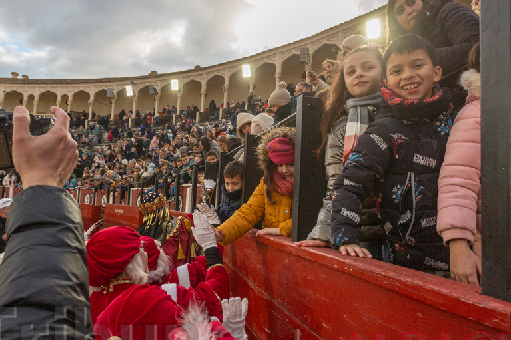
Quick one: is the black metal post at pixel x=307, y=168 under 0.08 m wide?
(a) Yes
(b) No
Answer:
(b) No
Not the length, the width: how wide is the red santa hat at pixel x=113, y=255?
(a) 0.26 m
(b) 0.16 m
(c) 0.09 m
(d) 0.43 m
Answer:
(a) 0.26 m
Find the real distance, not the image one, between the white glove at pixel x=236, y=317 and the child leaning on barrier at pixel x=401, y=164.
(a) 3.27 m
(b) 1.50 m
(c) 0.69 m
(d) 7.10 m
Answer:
(c) 0.69 m
